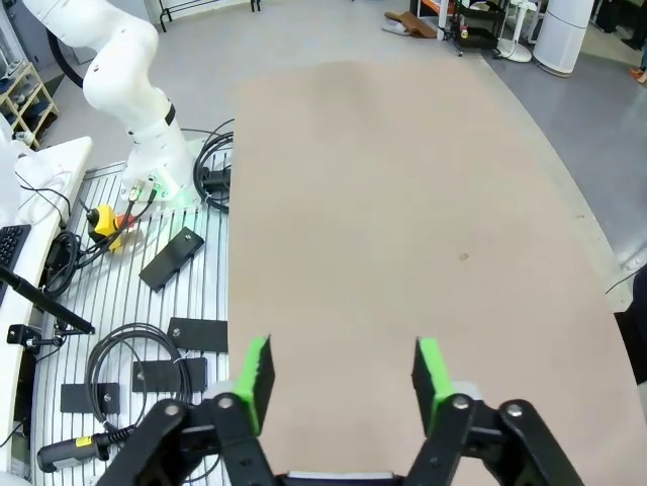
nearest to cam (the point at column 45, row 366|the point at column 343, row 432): point at column 343, row 432
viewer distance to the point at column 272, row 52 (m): 2.552
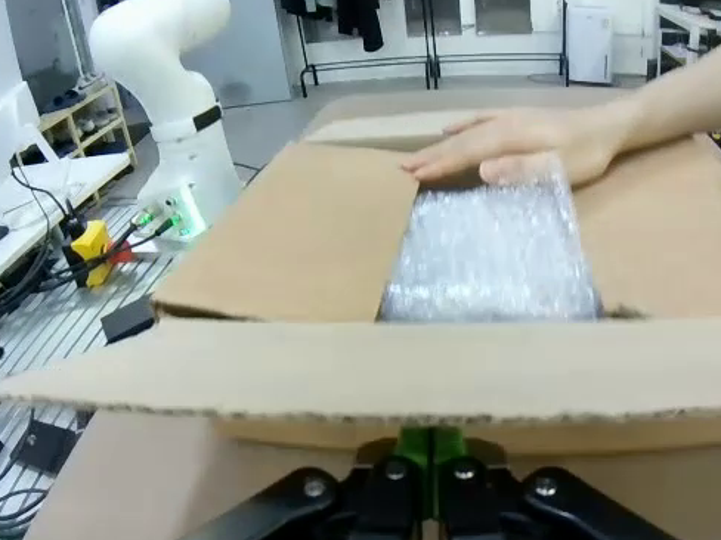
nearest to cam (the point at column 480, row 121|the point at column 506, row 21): point at column 480, row 121
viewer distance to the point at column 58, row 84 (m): 3.068
